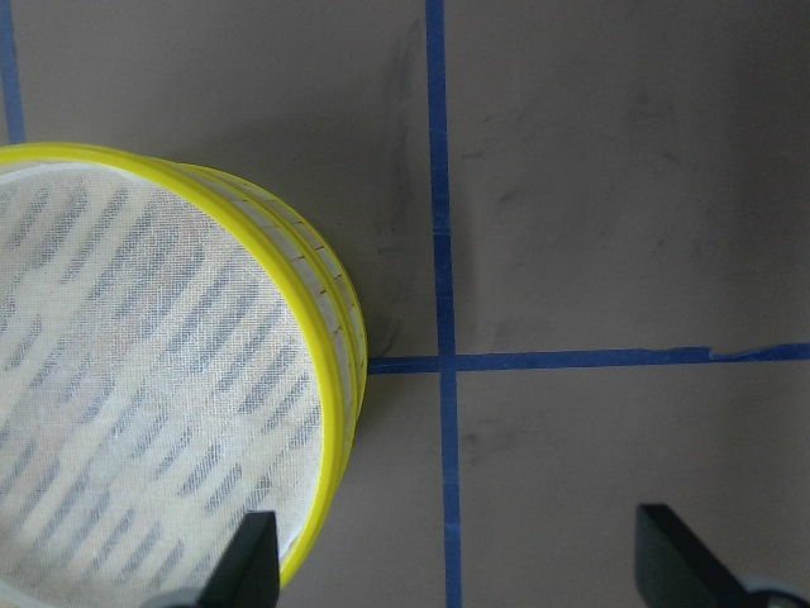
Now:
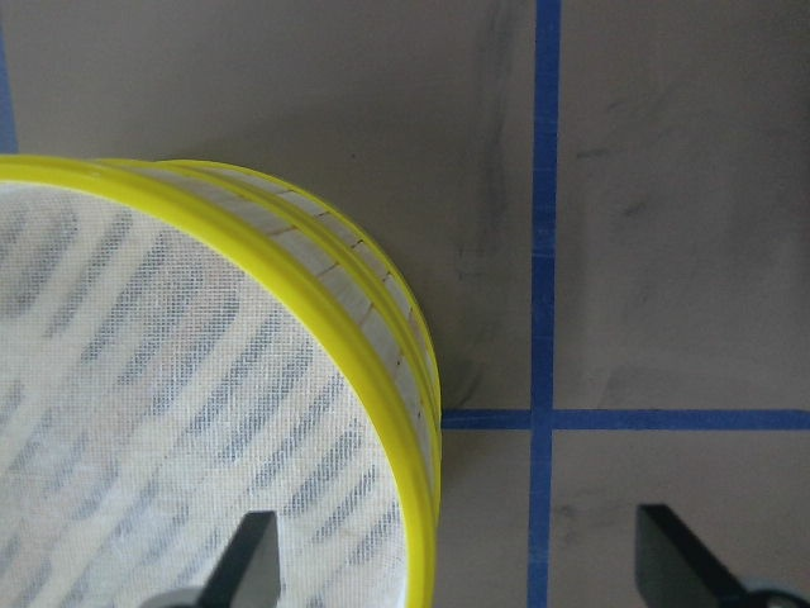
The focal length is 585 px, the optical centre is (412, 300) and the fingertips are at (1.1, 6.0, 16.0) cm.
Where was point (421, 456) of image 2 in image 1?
[337, 361]
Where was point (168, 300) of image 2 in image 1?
[153, 252]
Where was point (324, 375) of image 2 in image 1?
[267, 304]
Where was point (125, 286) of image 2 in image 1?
[122, 242]
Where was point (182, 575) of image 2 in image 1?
[163, 464]
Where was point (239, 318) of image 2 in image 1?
[205, 263]
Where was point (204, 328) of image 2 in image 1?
[179, 272]
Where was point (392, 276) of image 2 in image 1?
[325, 249]
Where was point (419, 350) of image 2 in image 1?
[343, 299]
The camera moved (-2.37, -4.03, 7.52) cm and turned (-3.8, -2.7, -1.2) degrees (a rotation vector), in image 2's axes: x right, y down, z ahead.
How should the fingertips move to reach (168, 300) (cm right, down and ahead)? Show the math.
Match in image 1: (153, 252)
Lens distortion: small
With the camera's turn undone = (153, 252) rotated by (3.8, 2.7, 1.2) degrees = (185, 209)
Shift in y = 209 - 300 = -91 px
Pixels from centre = 209 - 300 = -91 px
Depth = (focal length * move down - pixels from centre * move ahead) / shift = (585 * (-4.03) - (-91) * 7.52) / (-91) = (-2357.55 - (-684.32)) / (-91) = -1673.23 / (-91) = 18.4 cm
Right of the camera = (x - centre x) * depth / focal length = (168 - 412) * 18.4 / 585 = -7.7 cm
Down from the camera = (y - centre y) * depth / focal length = (300 - 300) * 18.4 / 585 = 0.0 cm
From the fingertips = (right, down, depth) - fingertips = (-7.7, 0.0, 18.4) - (1.1, 6.0, 16.0) = (-8.8, -6.0, 2.4) cm
Between the fingers? no
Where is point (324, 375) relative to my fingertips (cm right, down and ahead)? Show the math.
Match in image 1: (267, 304)
Lens distortion: small
With the camera's turn undone = (267, 304) rotated by (3.8, 2.7, 1.2) degrees = (296, 263)
Shift in y = 263 - 375 = -112 px
Pixels from centre = 263 - 300 = -37 px
Depth = (focal length * move down - pixels from centre * move ahead) / shift = (585 * (-4.03) - (-37) * 7.52) / (-112) = (-2357.55 - (-278.24)) / (-112) = -2079.31 / (-112) = 18.6 cm
Right of the camera = (x - centre x) * depth / focal length = (324 - 412) * 18.6 / 585 = -2.8 cm
Down from the camera = (y - centre y) * depth / focal length = (375 - 300) * 18.6 / 585 = 2.4 cm
From the fingertips = (right, down, depth) - fingertips = (-2.8, 2.4, 18.6) - (1.1, 6.0, 16.0) = (-3.9, -3.6, 2.6) cm
Between the fingers? no
